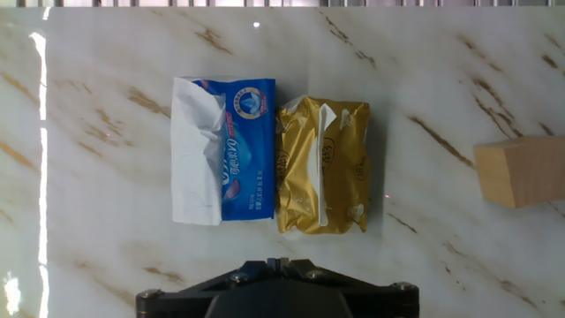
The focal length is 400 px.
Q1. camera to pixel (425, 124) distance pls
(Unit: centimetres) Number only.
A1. 42.2

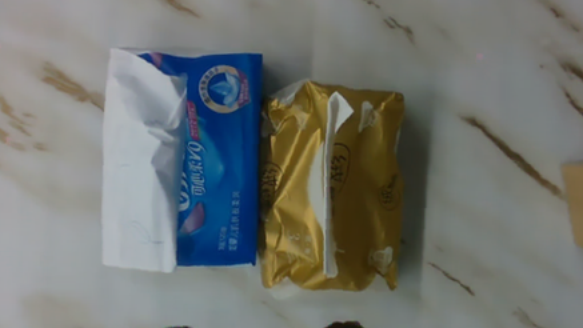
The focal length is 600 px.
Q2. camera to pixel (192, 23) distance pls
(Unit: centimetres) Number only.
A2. 41.8

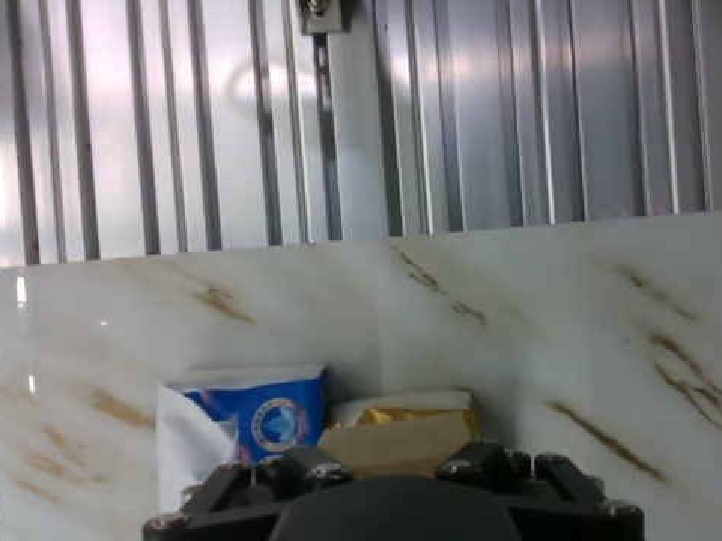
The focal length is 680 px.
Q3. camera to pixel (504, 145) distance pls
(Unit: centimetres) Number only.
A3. 43.3

